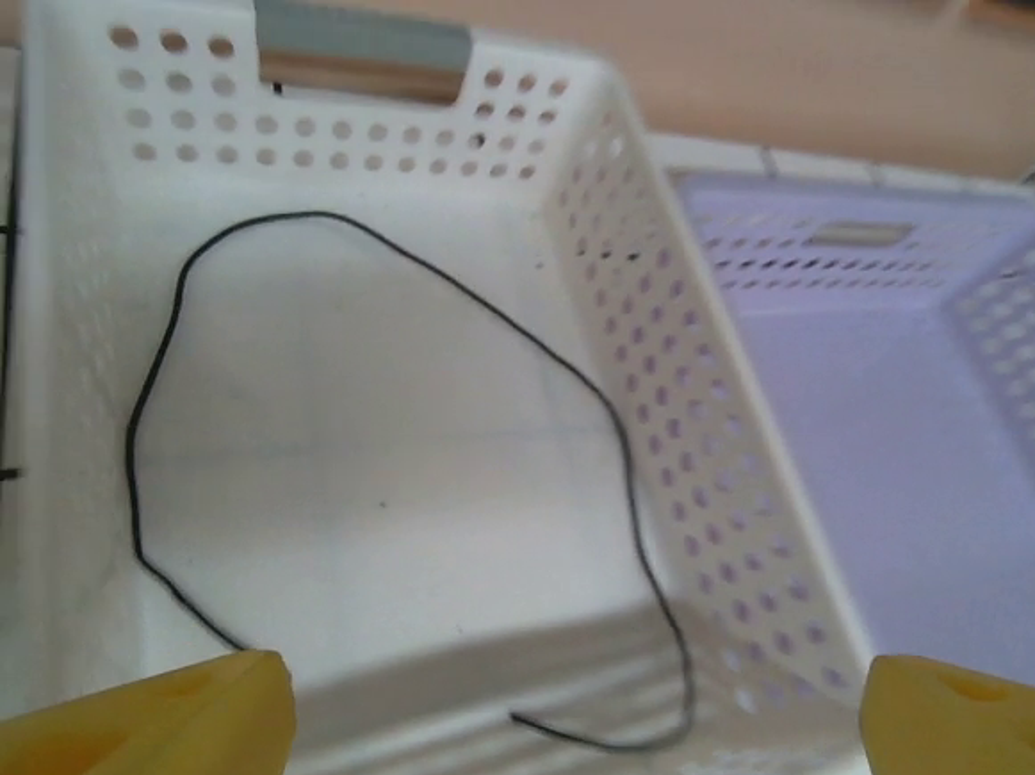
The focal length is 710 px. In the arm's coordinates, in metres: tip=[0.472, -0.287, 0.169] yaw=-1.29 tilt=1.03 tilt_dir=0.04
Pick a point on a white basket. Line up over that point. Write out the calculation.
White basket: at (382, 489)
Spot straight below the gripper: (388, 773)
Offset right in the image ≈ -0.014 m
Offset up in the image ≈ 0.097 m
Image right, in the arm's axes = (cos(yaw), sin(yaw)) = (cos(-1.29), sin(-1.29)) = (0.277, -0.961)
Image up, in the arm's axes = (-sin(yaw), cos(yaw)) = (0.961, 0.277)
Move = offset right · image right + offset up · image up = -0.014 · (0.277, -0.961) + 0.097 · (0.961, 0.277) = (0.089, 0.040) m
Target = tip + move = (0.472, -0.287) + (0.089, 0.040) = (0.561, -0.247) m
Distance to move = √(0.089² + 0.040²) = 0.098 m
Lined up already (within 0.02 m)? 0.098 ≥ 0.02, so no
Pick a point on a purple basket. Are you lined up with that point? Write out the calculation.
Purple basket: at (945, 355)
Spot straight below the gripper: (388, 773)
Offset right in the image ≈ 0.306 m
Offset up in the image ≈ 0.238 m
Image right, in the arm's axes = (cos(yaw), sin(yaw)) = (cos(-1.29), sin(-1.29)) = (0.277, -0.961)
Image up, in the arm's axes = (-sin(yaw), cos(yaw)) = (0.961, 0.277)
Move = offset right · image right + offset up · image up = 0.306 · (0.277, -0.961) + 0.238 · (0.961, 0.277) = (0.313, -0.228) m
Target = tip + move = (0.472, -0.287) + (0.313, -0.228) = (0.785, -0.515) m
Distance to move = √(0.313² + (-0.228)²) = 0.387 m
Lined up (within 0.02 m)? 0.387 ≥ 0.02, so no
